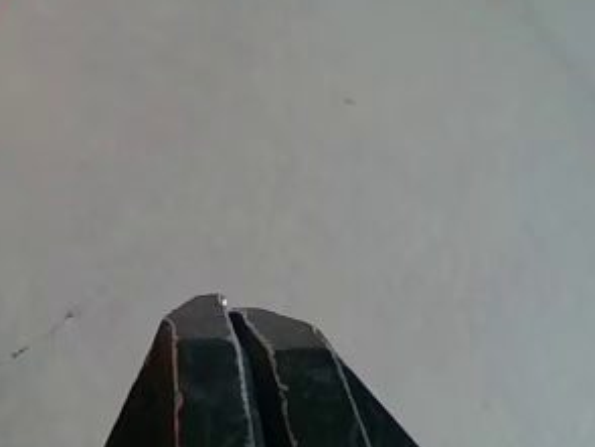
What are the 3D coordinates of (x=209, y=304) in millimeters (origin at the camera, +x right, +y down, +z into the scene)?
(-10, 9, 88)

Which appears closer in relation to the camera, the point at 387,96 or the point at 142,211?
the point at 142,211

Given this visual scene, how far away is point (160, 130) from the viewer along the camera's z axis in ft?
0.526

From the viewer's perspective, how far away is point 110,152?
0.154 meters

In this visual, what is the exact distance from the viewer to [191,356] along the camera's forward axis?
0.074 m

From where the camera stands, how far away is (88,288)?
0.140m

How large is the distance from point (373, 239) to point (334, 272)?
0.012 m

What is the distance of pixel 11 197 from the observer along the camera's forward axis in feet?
0.465

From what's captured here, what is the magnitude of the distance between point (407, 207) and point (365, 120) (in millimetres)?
22

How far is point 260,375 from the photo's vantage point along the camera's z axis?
7.6cm

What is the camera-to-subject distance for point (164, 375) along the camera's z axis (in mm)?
73

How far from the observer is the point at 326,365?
77 millimetres

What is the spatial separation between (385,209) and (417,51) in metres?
0.046

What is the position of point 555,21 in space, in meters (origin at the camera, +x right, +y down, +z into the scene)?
(0.066, -0.053, 0.218)

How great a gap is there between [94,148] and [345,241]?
54 mm

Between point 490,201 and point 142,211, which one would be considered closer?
point 142,211

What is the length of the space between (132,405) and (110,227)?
8.0 cm

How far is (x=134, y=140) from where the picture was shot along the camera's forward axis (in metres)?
0.157

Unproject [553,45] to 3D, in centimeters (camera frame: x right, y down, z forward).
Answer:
(6.4, -4.5, 21.3)

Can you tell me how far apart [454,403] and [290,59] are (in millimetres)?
82
